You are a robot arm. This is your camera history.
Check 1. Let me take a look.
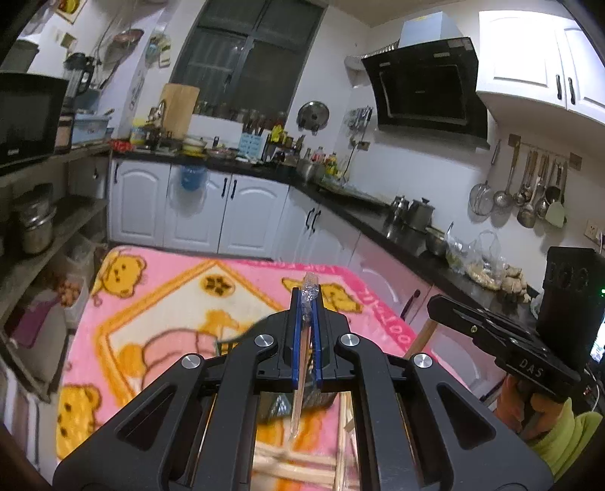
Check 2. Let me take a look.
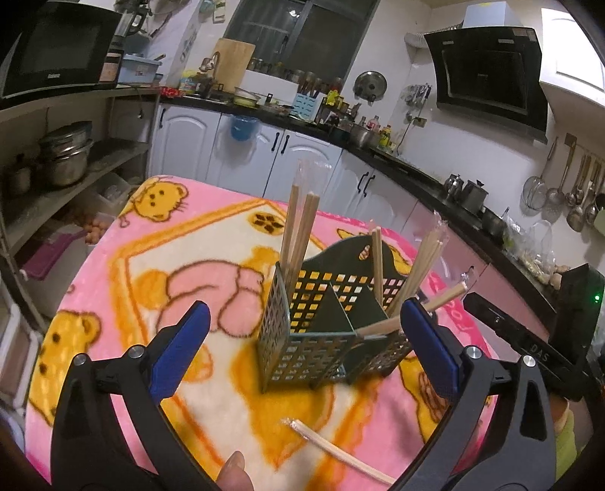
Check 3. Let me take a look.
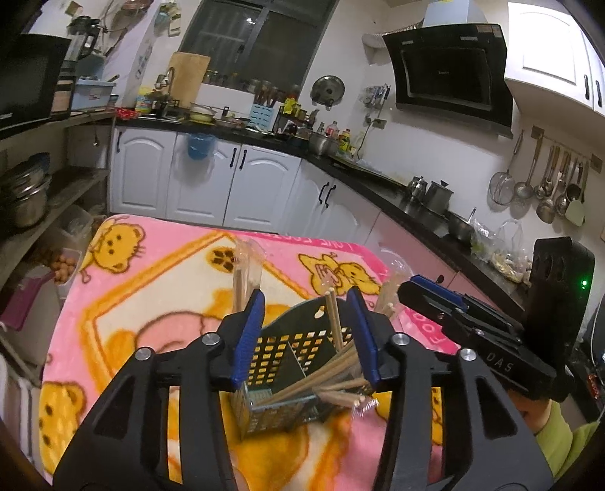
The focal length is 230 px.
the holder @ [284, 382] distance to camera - 23.1 centimetres
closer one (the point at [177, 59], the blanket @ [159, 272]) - the blanket @ [159, 272]
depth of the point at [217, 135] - 121.5 centimetres
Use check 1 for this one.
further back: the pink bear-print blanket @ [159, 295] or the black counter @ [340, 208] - the black counter
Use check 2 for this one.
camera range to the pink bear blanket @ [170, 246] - 33.9 centimetres
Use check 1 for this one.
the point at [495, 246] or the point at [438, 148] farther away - the point at [438, 148]
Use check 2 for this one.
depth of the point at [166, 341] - 7.4 centimetres
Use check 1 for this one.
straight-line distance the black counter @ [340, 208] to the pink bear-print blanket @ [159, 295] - 82.8 centimetres
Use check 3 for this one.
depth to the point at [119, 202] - 115.4 centimetres
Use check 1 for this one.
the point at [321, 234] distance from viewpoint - 120.2 centimetres
